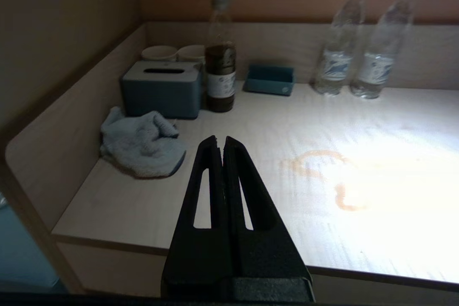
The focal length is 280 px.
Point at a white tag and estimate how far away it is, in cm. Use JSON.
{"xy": [220, 87], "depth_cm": 57.8}
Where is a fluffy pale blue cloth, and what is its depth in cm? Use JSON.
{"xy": [143, 147], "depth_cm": 48.8}
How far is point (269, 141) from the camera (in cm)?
53.8
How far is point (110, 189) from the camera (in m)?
0.450
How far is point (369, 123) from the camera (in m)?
0.582
